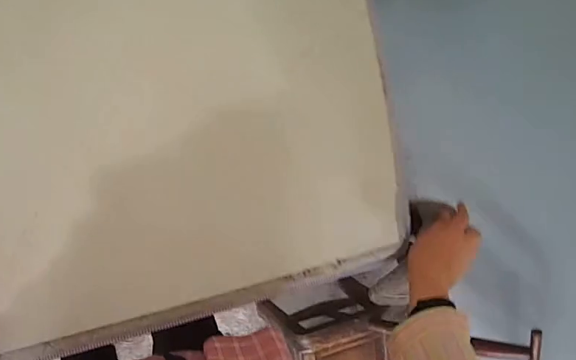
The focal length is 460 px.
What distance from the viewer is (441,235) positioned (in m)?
0.581

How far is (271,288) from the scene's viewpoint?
1.834 ft

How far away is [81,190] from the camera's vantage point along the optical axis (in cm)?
43.5

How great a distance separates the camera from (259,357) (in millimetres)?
540

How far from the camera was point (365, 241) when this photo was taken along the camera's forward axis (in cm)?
60.1

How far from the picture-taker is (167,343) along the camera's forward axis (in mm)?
777

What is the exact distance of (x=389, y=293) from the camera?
0.635m
